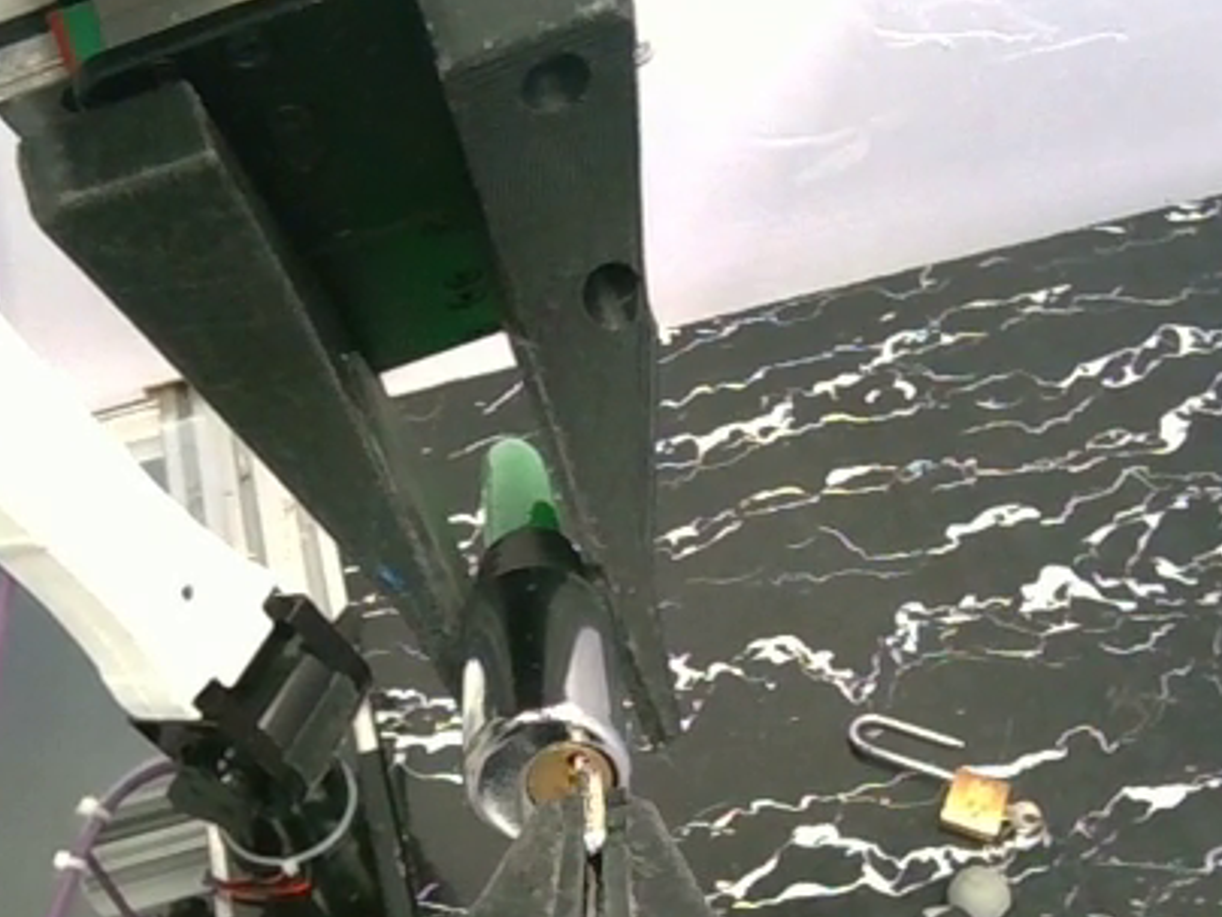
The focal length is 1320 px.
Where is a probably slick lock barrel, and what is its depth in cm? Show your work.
Position in the image: (539, 700)
Edge pixels: (467, 638), (612, 632)
Size in pixels = sqrt((612 - 467)**2 + (638 - 632)**2) = 145 px
Real size ~ 2.0 cm
Depth = focal length * real size / size in pixels = 1320 * 2.0 / 145 = 18.2 cm
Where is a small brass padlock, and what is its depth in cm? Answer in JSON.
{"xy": [987, 815], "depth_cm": 60.3}
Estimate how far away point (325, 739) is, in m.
0.526
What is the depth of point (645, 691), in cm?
20.9
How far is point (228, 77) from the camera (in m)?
0.146
